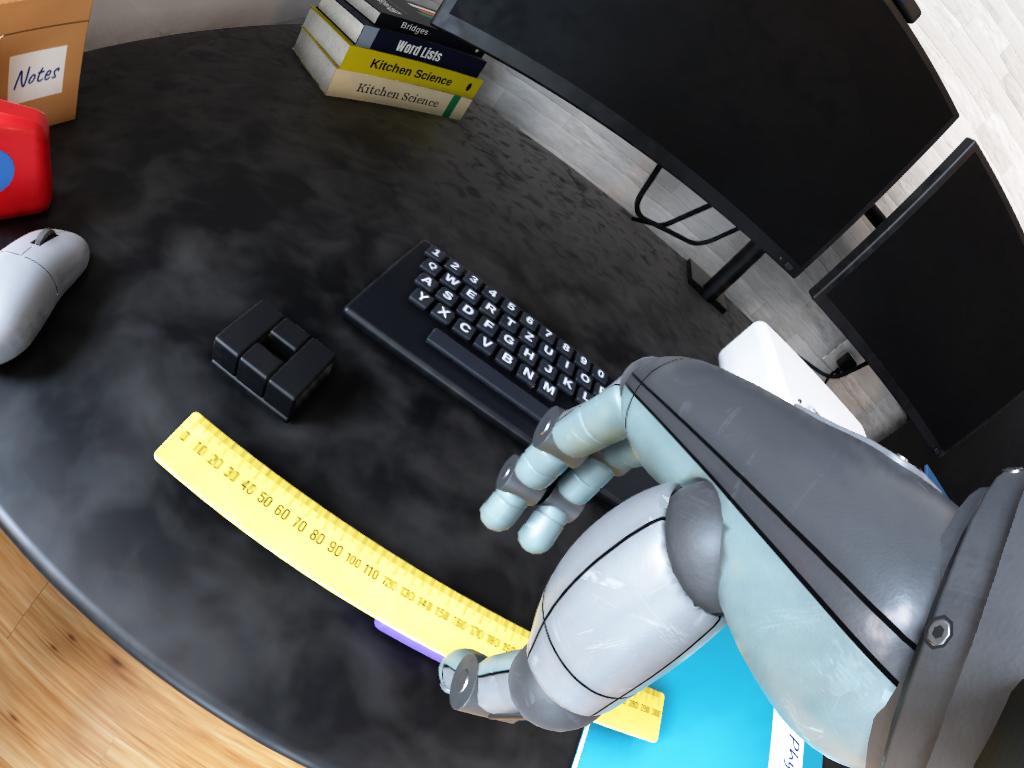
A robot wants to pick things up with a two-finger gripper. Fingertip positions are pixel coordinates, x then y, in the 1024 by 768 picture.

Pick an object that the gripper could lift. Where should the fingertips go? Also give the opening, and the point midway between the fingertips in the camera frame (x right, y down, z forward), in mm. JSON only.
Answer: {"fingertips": [[208, 339], [311, 426]], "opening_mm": 83, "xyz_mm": [-146, -1, 257]}

